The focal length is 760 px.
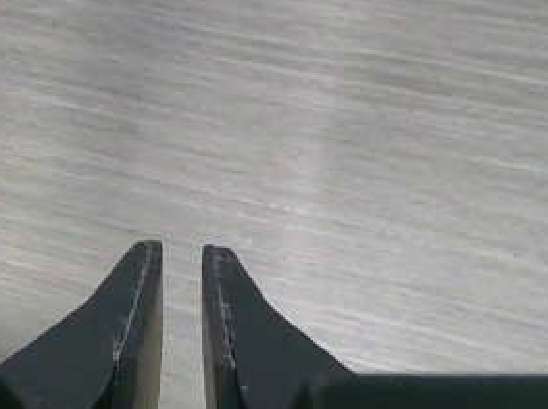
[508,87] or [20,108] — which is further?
[20,108]

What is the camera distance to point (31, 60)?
318 mm

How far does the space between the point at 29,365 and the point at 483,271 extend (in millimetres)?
243

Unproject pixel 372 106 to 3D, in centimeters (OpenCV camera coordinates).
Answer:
(3.8, -3.9, 29.9)

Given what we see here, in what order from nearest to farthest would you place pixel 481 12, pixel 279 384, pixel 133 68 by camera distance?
pixel 279 384 → pixel 481 12 → pixel 133 68

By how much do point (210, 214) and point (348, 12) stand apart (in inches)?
3.88

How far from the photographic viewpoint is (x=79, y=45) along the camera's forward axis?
31.3 centimetres

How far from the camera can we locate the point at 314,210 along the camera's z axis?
308 millimetres

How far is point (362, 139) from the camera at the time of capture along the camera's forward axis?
30.2cm

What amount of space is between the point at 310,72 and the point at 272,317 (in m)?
0.21

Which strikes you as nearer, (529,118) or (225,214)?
(529,118)

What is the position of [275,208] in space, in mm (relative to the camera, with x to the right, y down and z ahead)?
(0, 1, 311)

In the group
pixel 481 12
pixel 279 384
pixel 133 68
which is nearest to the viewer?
pixel 279 384

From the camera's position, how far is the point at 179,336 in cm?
32.5

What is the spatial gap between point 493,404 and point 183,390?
305mm

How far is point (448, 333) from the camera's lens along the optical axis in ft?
1.01

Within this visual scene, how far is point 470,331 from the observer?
1.003 feet

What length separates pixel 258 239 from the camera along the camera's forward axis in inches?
12.33

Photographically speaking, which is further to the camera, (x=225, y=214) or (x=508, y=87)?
(x=225, y=214)

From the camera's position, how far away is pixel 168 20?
30.6cm

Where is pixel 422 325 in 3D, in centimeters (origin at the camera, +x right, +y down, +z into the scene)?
(5.8, 4.8, 30.8)

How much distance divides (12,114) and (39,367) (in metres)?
0.26

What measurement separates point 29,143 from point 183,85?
0.07m
